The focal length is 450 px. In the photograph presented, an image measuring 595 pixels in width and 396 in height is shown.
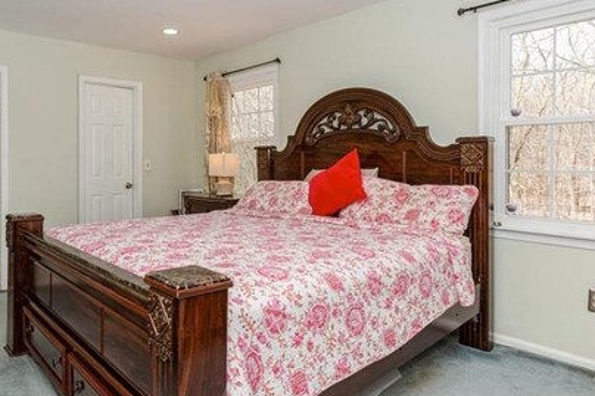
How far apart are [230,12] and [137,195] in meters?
2.33

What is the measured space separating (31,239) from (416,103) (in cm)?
277

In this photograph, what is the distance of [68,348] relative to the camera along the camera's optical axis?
6.39 feet

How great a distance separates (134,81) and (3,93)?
54.0 inches

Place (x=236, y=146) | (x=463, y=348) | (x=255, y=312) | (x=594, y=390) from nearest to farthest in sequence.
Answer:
(x=255, y=312) < (x=594, y=390) < (x=463, y=348) < (x=236, y=146)

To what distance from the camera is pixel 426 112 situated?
3.40 m

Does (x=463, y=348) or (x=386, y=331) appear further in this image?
(x=463, y=348)

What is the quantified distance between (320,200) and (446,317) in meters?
1.10

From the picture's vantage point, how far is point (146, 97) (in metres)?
4.82

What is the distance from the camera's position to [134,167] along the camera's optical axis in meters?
4.79

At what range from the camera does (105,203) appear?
15.0ft

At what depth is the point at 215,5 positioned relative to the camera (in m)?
3.38

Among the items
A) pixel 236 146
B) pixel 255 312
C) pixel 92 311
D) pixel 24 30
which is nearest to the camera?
pixel 255 312

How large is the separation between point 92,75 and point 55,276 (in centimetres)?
288

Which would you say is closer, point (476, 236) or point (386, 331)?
point (386, 331)

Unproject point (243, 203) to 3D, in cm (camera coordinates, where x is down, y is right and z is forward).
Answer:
(4, -47, 379)

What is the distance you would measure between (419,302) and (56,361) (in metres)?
1.79

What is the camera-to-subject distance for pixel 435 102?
11.0ft

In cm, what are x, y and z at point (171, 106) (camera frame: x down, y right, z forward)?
(-109, -151, 508)

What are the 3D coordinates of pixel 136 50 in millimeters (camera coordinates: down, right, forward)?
(-1630, -1784, 4616)

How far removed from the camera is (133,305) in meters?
1.50

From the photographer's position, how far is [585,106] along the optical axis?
9.47ft

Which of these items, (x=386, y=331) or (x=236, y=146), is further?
(x=236, y=146)
